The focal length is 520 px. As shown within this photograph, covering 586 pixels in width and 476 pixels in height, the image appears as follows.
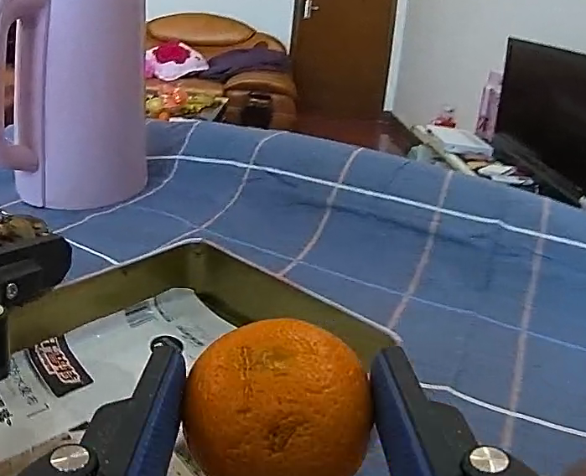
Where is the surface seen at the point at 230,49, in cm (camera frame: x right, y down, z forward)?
(-45.2, -138.7, 360.7)

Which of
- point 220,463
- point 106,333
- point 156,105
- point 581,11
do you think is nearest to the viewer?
point 220,463

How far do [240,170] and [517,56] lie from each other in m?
1.801

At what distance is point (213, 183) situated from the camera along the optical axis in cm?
48.7

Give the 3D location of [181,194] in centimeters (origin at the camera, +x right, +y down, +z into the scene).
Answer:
(-10.7, -4.1, 48.5)

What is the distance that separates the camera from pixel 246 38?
372.2 centimetres

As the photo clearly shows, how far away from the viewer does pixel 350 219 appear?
0.426m

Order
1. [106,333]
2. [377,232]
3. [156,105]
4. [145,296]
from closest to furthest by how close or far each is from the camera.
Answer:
[106,333] < [145,296] < [377,232] < [156,105]

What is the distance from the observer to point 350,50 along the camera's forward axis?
4192mm

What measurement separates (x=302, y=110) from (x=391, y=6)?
121.0 cm

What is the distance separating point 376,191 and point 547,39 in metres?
1.969

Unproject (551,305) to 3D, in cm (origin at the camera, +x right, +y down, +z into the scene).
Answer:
(19.3, 5.1, 34.8)

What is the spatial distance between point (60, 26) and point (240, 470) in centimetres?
39.7

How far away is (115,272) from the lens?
0.270m

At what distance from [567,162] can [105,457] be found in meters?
1.776

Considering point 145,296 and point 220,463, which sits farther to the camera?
point 145,296

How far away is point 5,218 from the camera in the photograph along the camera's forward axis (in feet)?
0.585

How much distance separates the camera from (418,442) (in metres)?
0.079

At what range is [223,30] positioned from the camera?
370.9 cm

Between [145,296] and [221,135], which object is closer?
[145,296]

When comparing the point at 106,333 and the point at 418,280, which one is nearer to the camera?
the point at 106,333

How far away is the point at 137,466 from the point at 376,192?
0.375 m

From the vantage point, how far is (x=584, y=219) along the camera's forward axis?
37.5 cm
